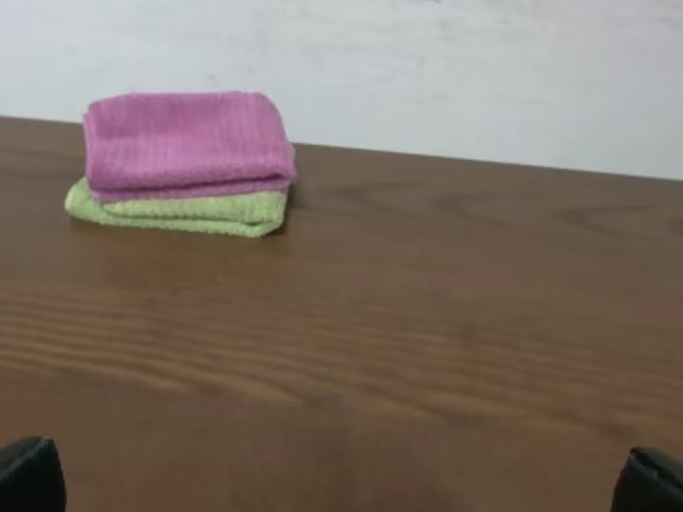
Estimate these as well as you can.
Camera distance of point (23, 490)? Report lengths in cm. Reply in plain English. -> Along the camera's viewing axis, point (23, 490) is 8.3 cm out.
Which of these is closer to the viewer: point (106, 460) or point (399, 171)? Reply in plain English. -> Of point (106, 460) and point (399, 171), the lower depth value goes to point (106, 460).
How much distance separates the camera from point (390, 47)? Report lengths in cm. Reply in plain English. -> Point (390, 47) is at a depth of 60.6 cm.
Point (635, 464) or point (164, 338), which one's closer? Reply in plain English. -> Between point (164, 338) and point (635, 464), the one that comes first in depth is point (635, 464).
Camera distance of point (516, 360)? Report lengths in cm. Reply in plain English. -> The range from the camera to point (516, 360) is 36.7 cm.
